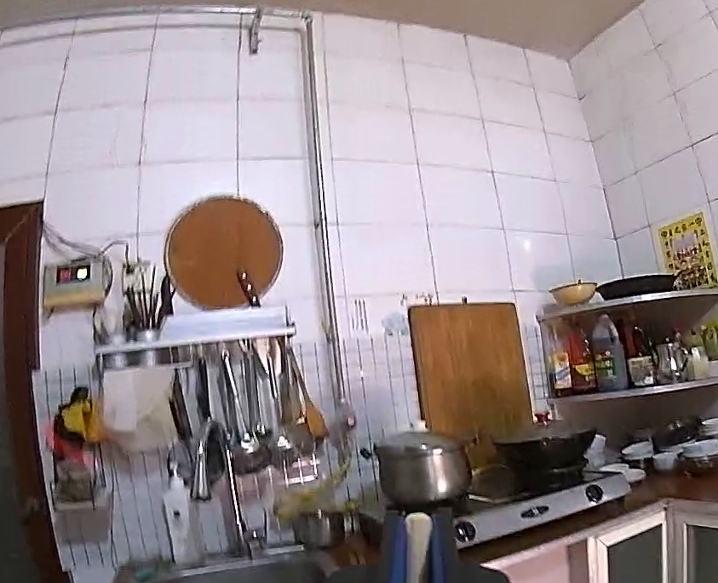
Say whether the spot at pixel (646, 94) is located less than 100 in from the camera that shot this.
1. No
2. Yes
2
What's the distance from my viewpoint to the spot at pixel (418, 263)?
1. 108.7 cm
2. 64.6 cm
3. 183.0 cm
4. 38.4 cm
3
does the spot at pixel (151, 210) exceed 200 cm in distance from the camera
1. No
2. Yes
1
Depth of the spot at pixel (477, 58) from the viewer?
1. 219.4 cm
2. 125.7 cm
1
